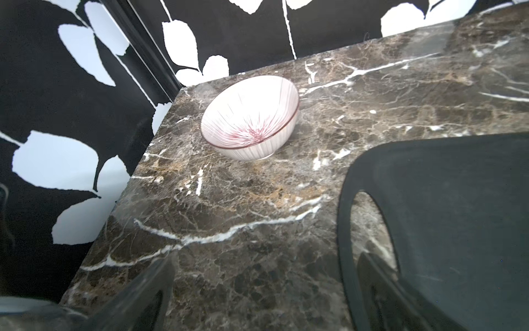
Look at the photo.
Using the gripper's own axes, the move from the fingertips to the pink ribbed bowl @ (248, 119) is 1.7 cm to the left, 2.2 cm up and 18.9 cm forward.
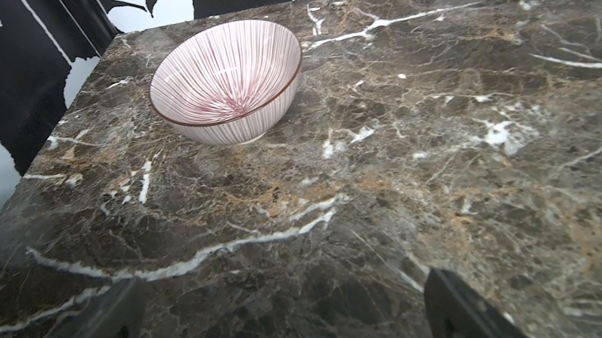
Using the gripper's own axes, the move from the fingertips to the pink ribbed bowl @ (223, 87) is 5.0 cm to the left, 0.6 cm up and 18.3 cm forward.
